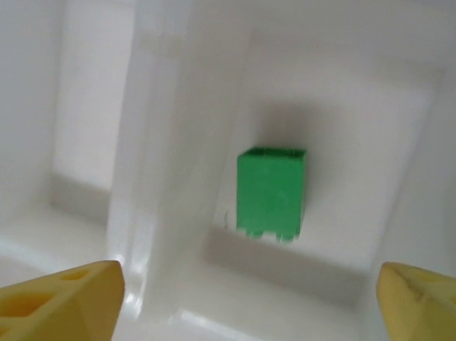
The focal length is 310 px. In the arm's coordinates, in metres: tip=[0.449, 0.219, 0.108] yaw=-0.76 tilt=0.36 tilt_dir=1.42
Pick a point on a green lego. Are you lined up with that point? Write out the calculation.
Green lego: pixel (270, 191)
Going straight down, the gripper lands at: (275, 218)
Offset right in the picture ≈ -0.002 m
Offset up in the picture ≈ 0.014 m
Picture right, in the arm's axes = (cos(yaw), sin(yaw)) = (cos(-0.76), sin(-0.76)) = (0.725, -0.689)
Picture up, in the arm's axes = (-sin(yaw), cos(yaw)) = (0.689, 0.725)
Move = offset right × picture right + offset up × picture up = -0.002 × (0.725, -0.689) + 0.014 × (0.689, 0.725) = (0.008, 0.012) m
Goal = tip + move = (0.449, 0.219) + (0.008, 0.012) = (0.457, 0.231) m
Length of the move = √(0.008² + 0.012²) = 0.014 m
Lined up (within 0.02 m)? 0.014 < 0.02, so yes
